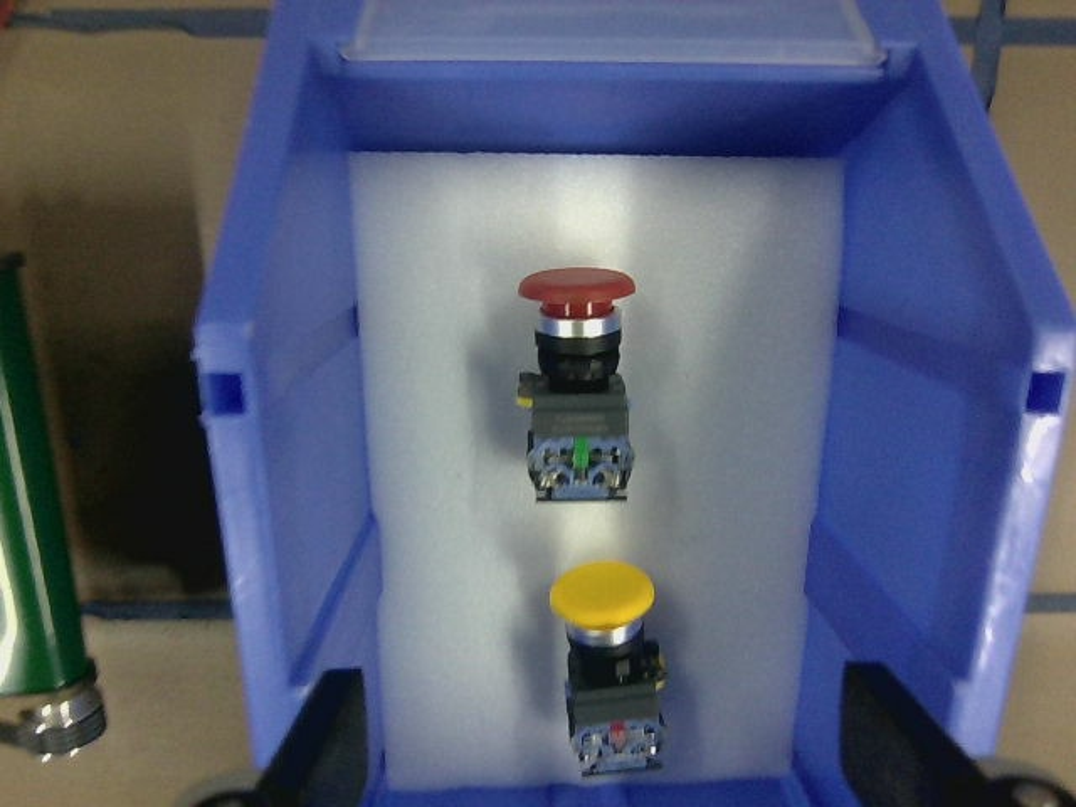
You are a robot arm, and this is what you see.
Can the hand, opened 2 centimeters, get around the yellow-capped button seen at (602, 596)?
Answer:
Nope.
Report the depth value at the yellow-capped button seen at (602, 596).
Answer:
28.8 centimeters.
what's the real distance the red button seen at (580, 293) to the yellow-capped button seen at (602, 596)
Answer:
11.5 centimeters.
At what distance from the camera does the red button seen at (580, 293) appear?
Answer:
24.3 centimeters.
